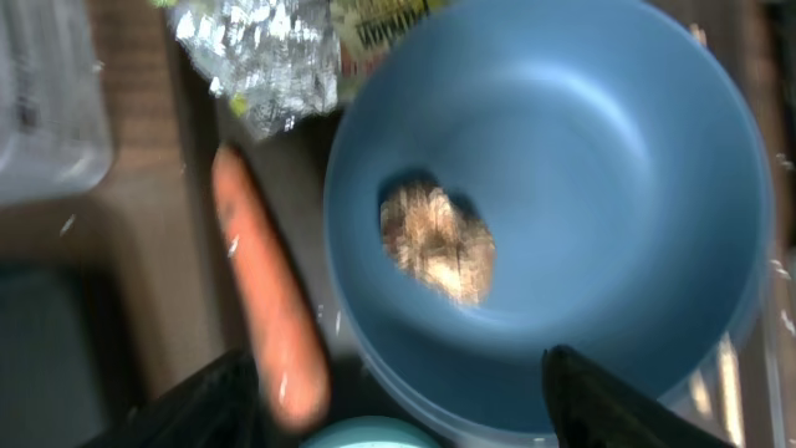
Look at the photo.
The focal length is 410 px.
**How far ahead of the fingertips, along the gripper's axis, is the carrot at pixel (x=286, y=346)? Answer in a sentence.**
The fingertips would draw level with the carrot after a forward move of 6.9 cm.

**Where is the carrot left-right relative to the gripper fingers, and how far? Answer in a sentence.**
To be in line with the carrot, the fingertips should slide 5.1 cm to the left.

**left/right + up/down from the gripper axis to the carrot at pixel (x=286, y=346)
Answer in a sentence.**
Aligning the claw with the carrot at pixel (x=286, y=346) in the gripper frame takes 5.1 cm to the left and 5.8 cm down.

